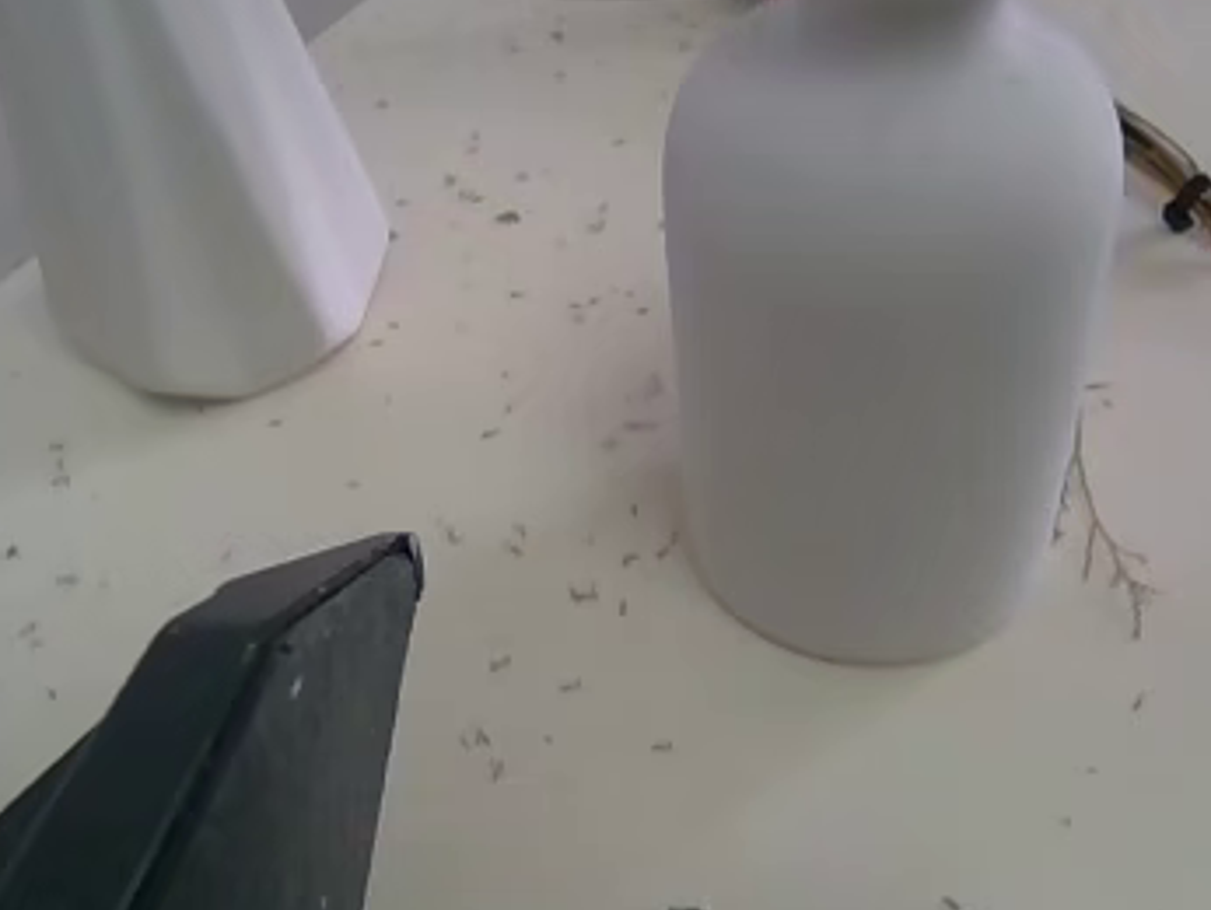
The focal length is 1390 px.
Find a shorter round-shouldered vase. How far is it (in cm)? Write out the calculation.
Pixel: (883, 250)
Edge pixels: (666, 246), (1107, 246)
Size in the image = 1107 - 666 = 441 px
Physical size ≈ 7.0 cm
Distance from the camera = focal length · physical size / size in the image = 1390 · 7.0 / 441 = 22.1 cm
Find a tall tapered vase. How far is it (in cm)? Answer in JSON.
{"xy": [141, 26], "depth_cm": 26.5}
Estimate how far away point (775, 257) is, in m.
0.210
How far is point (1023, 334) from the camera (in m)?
0.217
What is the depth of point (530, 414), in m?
0.320
